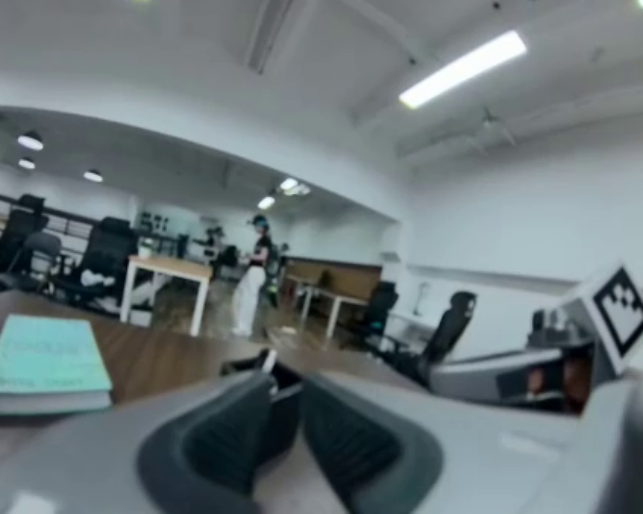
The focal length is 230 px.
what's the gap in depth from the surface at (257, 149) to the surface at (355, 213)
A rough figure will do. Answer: 259 centimetres
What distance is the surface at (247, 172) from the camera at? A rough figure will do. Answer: 500 centimetres
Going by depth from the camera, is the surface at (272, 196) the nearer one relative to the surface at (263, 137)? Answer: nope
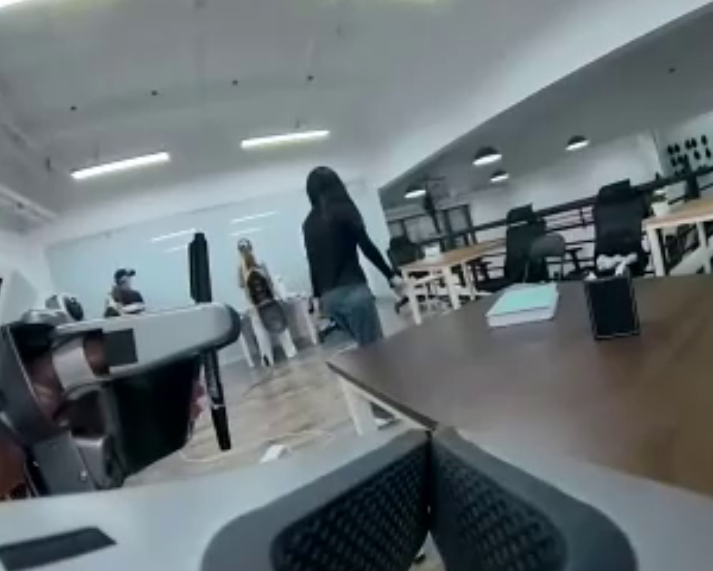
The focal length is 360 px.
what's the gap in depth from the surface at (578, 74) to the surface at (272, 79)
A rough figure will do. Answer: 209 centimetres
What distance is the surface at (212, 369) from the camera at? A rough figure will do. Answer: 23 centimetres
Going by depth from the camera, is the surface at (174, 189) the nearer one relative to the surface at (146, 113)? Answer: nope
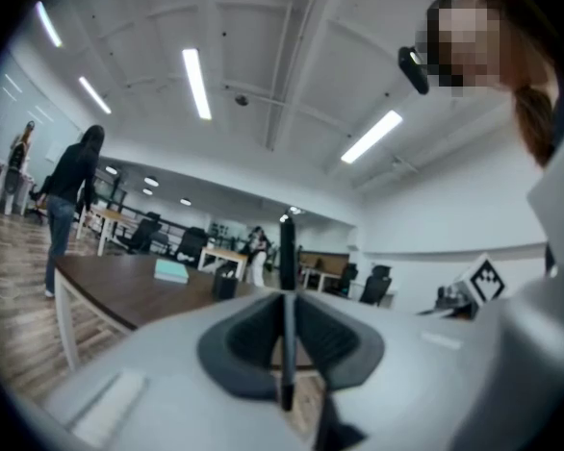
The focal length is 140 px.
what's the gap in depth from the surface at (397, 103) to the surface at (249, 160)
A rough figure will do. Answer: 194 centimetres
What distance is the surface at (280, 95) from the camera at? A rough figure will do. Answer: 194 centimetres
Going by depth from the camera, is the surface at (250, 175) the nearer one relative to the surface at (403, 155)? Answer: nope
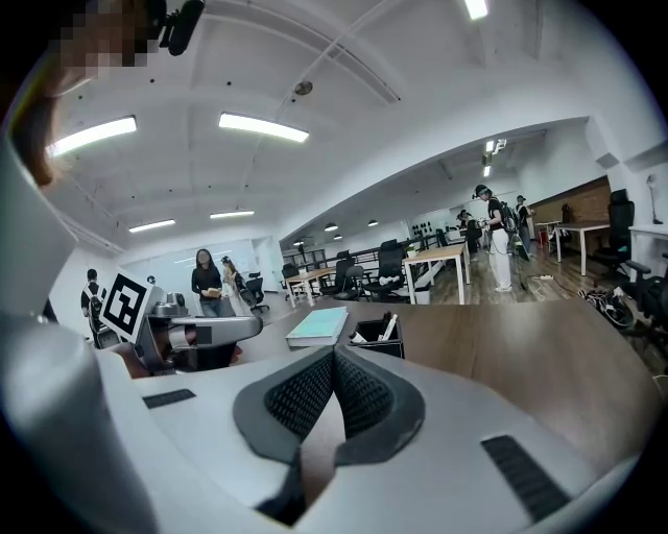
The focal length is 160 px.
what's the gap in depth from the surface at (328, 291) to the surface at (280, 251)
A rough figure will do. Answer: 254 centimetres
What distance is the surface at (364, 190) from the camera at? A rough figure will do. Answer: 274 centimetres
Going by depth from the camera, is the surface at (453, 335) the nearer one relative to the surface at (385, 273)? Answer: yep
